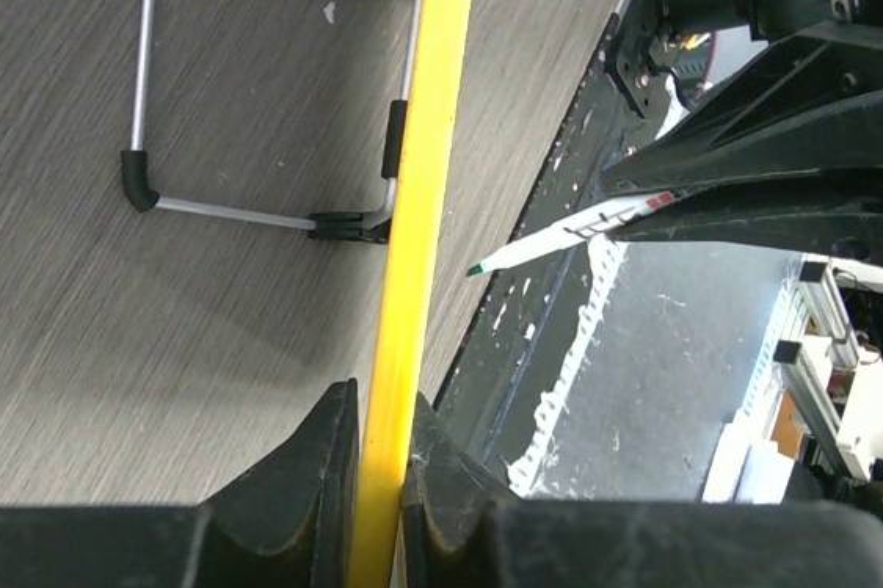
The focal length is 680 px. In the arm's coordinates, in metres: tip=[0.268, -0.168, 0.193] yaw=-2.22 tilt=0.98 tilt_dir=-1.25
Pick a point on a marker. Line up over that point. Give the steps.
Marker: at (614, 212)
Going straight down, the gripper lands at: (98, 321)
Offset right in the picture ≈ 0.127 m
Offset up in the picture ≈ 0.044 m
Picture right, in the arm's axes = (cos(yaw), sin(yaw)) = (cos(-2.22), sin(-2.22)) = (-0.605, -0.797)
Picture up, in the arm's axes = (-sin(yaw), cos(yaw)) = (0.797, -0.605)
Move = offset right * picture right + offset up * picture up = 0.127 * (-0.605, -0.797) + 0.044 * (0.797, -0.605) = (-0.042, -0.128) m
Goal = tip + move = (0.268, -0.168) + (-0.042, -0.128) = (0.226, -0.296) m
Length of the move = sqrt((-0.042)^2 + (-0.128)^2) = 0.135 m
Lined up before moving (within 0.02 m)? 0.135 >= 0.02, so no
